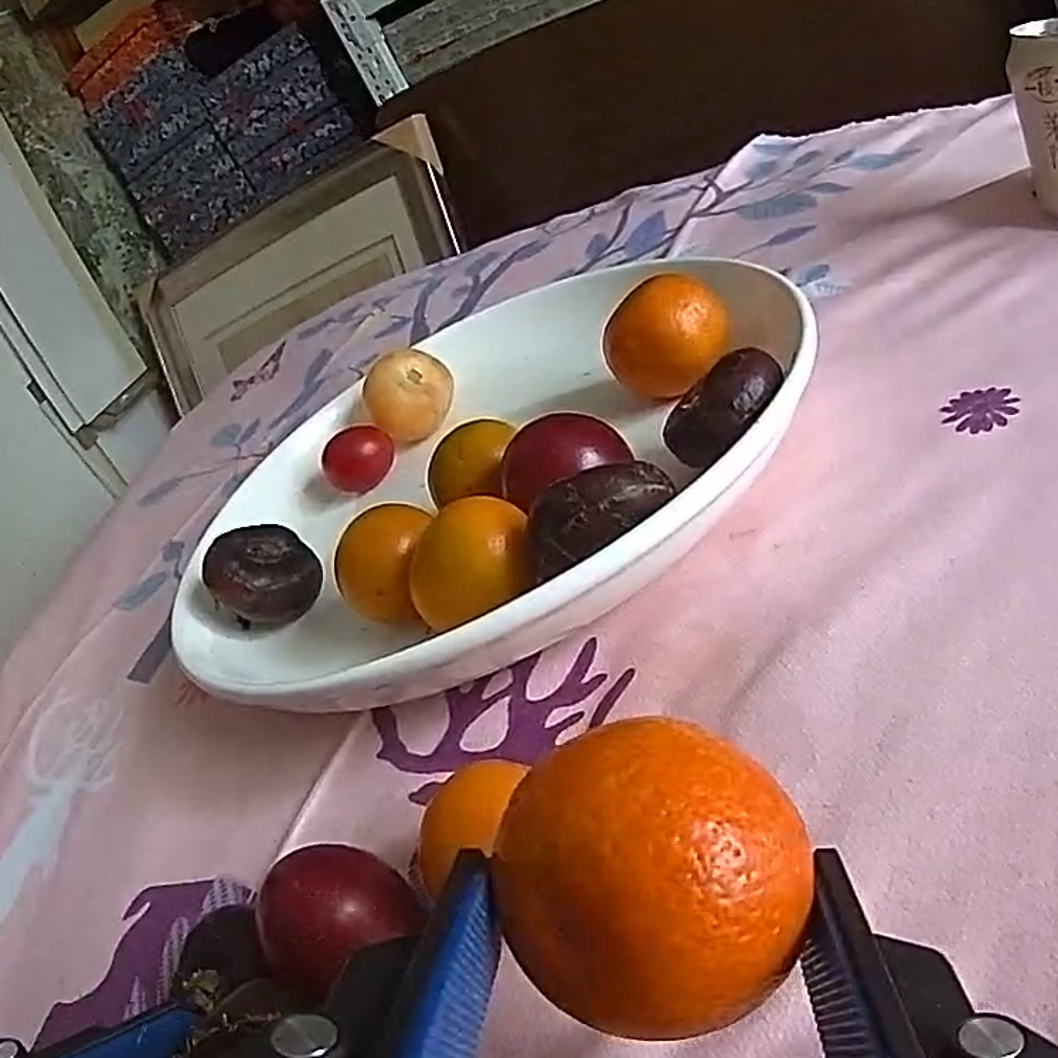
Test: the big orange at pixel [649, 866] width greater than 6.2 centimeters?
No
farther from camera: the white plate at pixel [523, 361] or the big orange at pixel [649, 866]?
The white plate
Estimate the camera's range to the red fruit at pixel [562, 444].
About 24.4 centimeters
